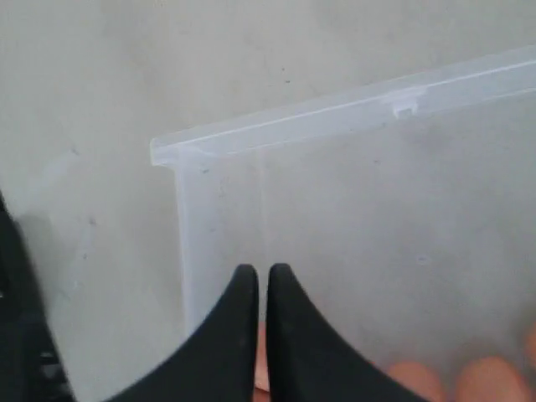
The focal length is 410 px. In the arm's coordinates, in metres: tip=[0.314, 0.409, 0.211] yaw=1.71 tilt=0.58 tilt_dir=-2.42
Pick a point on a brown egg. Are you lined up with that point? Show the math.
Brown egg: at (488, 380)
Spot straight below the gripper: (353, 258)
Error right in the picture ≈ 0.082 m
Error up in the picture ≈ -0.067 m
Picture right, in the arm's axes = (cos(yaw), sin(yaw)) = (cos(1.71), sin(1.71)) = (-0.139, 0.990)
Picture up, in the arm's axes = (-sin(yaw), cos(yaw)) = (-0.990, -0.139)
Move = error right * picture right + error up * picture up = 0.082 * (-0.139, 0.990) + (-0.067) * (-0.990, -0.139) = (0.055, 0.090) m
Goal = tip + move = (0.314, 0.409) + (0.055, 0.090) = (0.369, 0.499) m
Distance to move = sqrt(0.055^2 + 0.090^2) = 0.105 m
Lined up (within 0.02 m)? 0.105 >= 0.02, so no
